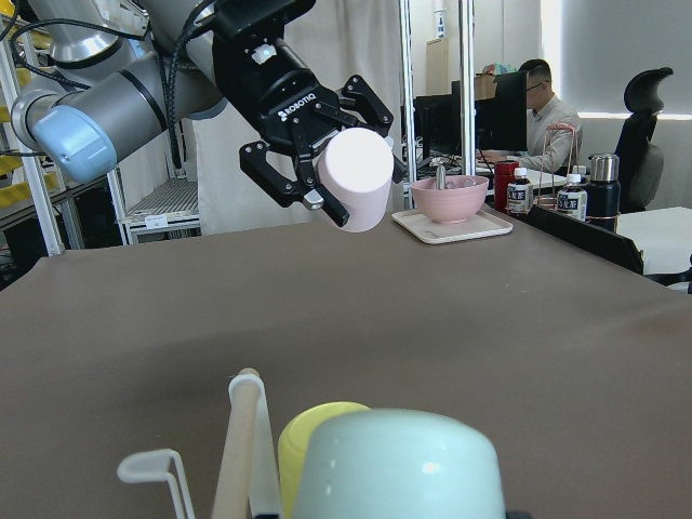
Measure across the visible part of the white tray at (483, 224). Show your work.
Physical size ≈ 24.8 cm
Edge pixels: (404, 227), (511, 227)
Size in pixels = 511 - 404 = 107 px
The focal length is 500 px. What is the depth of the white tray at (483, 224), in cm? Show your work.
Depth = focal length * physical size / size in pixels = 500 * 24.8 / 107 = 115.9 cm
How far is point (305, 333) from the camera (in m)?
0.746
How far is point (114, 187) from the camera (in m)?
1.996
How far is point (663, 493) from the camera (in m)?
0.400
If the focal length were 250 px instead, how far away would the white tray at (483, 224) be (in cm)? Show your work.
Depth = focal length * physical size / size in pixels = 250 * 24.8 / 107 = 57.9 cm
